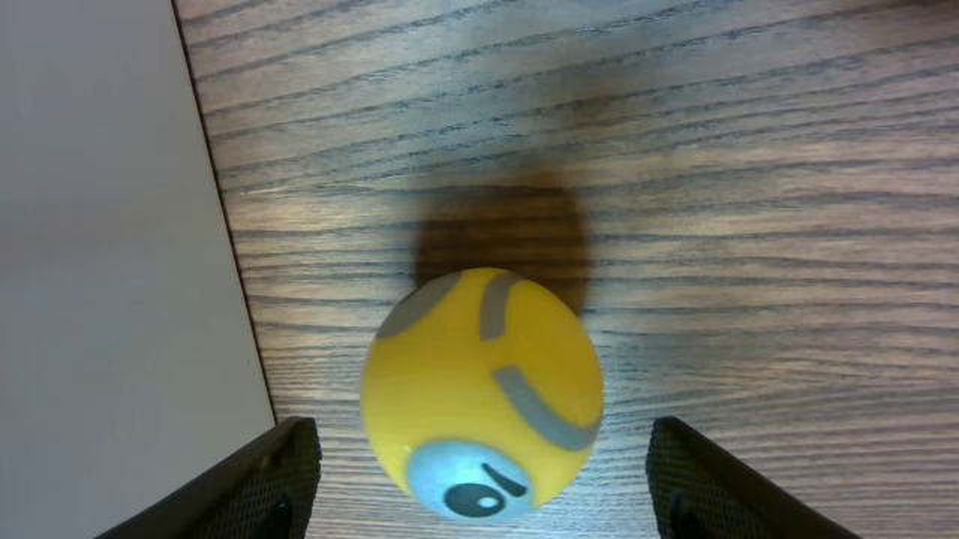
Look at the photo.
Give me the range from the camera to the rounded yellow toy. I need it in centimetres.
The distance from the camera to the rounded yellow toy is 9.4 centimeters.
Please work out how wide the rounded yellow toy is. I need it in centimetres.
The breadth of the rounded yellow toy is about 5.2 centimeters.
